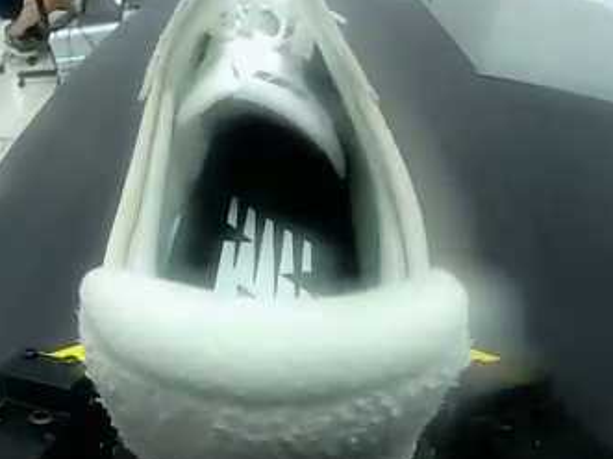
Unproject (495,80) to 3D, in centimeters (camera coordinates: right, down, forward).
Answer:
(17.1, -12.8, 30.1)

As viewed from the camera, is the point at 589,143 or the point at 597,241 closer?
the point at 597,241

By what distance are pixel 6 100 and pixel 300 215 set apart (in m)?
2.299

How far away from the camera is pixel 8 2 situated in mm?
1480

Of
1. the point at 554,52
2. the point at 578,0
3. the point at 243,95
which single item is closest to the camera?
the point at 243,95

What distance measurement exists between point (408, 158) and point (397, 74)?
4.20 inches

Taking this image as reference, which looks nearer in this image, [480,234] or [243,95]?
[243,95]

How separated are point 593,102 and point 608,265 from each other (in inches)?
8.89

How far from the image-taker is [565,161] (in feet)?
0.764

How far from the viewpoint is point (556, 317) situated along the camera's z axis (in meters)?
0.156

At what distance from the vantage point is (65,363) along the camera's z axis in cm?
7.0

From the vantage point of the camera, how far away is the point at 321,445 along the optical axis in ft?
0.173

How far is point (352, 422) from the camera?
0.170ft

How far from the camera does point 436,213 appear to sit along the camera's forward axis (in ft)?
0.638

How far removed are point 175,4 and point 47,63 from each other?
2115 millimetres

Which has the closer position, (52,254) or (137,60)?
(52,254)

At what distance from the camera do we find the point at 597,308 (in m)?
0.158

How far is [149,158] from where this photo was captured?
90 millimetres

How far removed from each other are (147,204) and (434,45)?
0.350 metres

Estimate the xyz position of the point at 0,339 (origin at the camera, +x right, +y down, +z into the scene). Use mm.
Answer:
(-134, 54, 131)

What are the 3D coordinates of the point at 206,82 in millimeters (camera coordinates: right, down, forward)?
(-31, -46, 114)

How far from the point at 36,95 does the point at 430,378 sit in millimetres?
2249

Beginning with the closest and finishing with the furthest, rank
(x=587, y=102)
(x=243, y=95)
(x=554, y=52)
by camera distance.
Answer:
1. (x=243, y=95)
2. (x=554, y=52)
3. (x=587, y=102)
